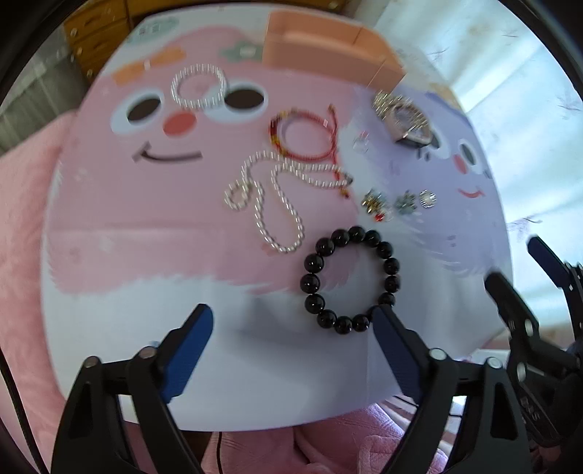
> Point to the silver watch. Write "null" for anything that's not in the picture.
[405, 116]
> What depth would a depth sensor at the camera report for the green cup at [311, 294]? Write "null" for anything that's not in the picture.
null
